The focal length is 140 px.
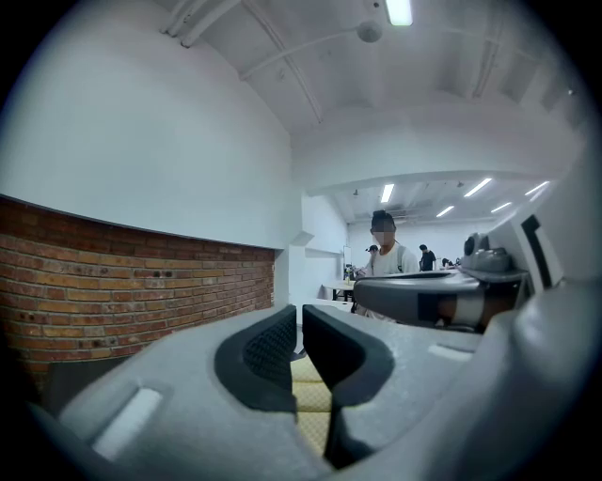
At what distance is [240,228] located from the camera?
1011mm

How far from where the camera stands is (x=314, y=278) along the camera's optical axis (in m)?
2.787

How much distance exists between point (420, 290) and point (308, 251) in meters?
2.540

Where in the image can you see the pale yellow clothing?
(311,394)

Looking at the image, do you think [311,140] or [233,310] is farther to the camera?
[311,140]

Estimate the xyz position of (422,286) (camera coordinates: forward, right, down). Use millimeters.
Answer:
(72, 78, 31)

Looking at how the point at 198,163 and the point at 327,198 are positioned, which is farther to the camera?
the point at 327,198

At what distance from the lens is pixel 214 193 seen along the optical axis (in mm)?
813

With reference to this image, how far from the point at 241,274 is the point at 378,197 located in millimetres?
4625

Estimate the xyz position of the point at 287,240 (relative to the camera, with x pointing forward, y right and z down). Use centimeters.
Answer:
(155.6, -14.8, 1.9)

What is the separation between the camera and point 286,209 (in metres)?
1.604

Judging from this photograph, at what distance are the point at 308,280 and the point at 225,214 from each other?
6.425ft

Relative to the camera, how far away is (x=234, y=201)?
96.2 centimetres

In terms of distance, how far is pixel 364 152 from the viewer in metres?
1.392

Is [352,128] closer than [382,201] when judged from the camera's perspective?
Yes

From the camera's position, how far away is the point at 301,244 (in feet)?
5.869

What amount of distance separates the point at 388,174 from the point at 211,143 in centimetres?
160.7

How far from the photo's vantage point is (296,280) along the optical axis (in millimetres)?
1646
